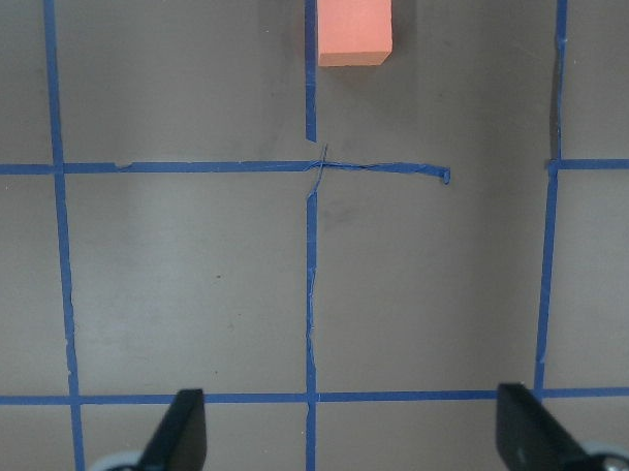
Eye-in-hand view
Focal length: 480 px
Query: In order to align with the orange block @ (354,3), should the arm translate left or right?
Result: That's right.
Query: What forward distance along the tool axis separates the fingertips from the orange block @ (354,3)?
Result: Around 25.7 centimetres to go.
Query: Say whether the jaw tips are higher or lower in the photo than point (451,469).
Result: In the photo, the jaw tips appear higher than point (451,469).
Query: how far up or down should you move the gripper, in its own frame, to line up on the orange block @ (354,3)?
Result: Shift 21.4 centimetres up.
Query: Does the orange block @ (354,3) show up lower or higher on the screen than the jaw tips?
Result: In the image, the orange block @ (354,3) appears higher than the jaw tips.
